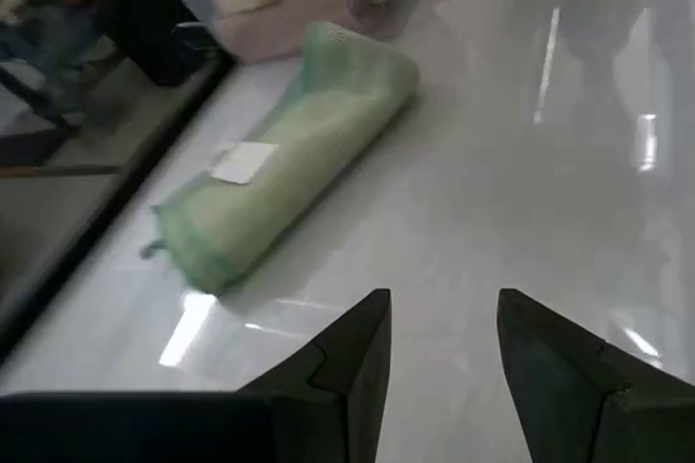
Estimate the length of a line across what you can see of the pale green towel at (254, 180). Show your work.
Real size ~ 19.8 cm
Endpoints: (179, 266), (378, 42)
Size in pixels = sqrt((378 - 179)**2 + (266 - 42)**2) = 300 px
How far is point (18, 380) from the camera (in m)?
0.294
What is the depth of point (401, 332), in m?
0.206
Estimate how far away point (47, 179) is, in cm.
311.5
